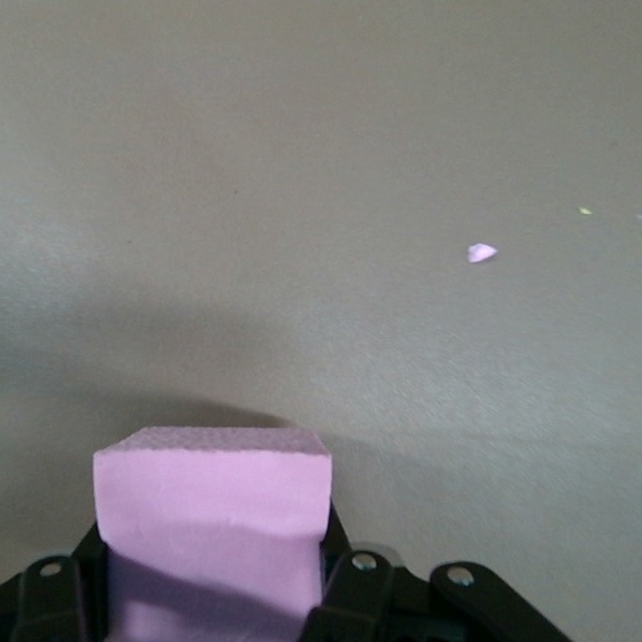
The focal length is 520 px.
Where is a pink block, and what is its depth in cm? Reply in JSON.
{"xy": [213, 514], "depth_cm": 12.5}
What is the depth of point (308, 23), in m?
0.219
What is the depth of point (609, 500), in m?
0.202
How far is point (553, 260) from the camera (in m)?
0.210
